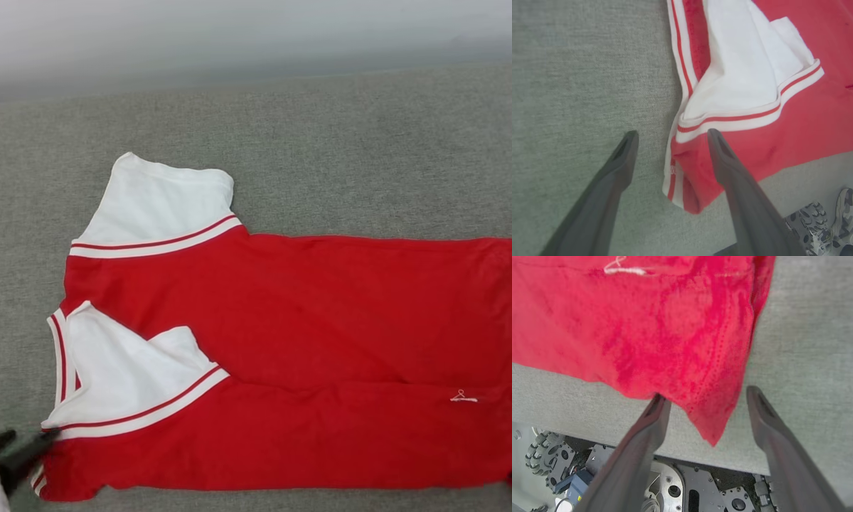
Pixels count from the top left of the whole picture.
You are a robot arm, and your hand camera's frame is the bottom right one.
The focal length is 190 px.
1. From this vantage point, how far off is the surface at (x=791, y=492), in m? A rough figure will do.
Roughly 0.06 m.
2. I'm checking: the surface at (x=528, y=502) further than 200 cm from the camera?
No.
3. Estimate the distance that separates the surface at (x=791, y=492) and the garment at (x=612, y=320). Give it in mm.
The distance is about 129 mm.
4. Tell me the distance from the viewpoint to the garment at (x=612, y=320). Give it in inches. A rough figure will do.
It's 5 in away.
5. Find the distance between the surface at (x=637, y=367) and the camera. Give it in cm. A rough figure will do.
That's 12 cm.
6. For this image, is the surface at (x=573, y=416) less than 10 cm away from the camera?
No.
